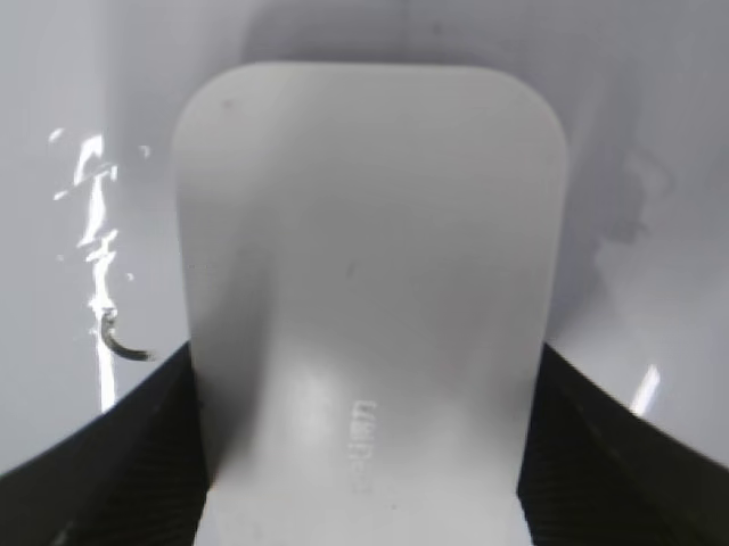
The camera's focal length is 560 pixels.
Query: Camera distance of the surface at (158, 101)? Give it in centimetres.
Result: It's about 11.6 cm away.
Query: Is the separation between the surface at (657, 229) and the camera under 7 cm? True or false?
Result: false
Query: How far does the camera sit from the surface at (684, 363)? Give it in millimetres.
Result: Somewhere near 129 mm.
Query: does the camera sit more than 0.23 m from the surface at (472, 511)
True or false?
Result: false
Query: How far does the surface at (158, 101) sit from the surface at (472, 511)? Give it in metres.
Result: Close to 0.104 m.
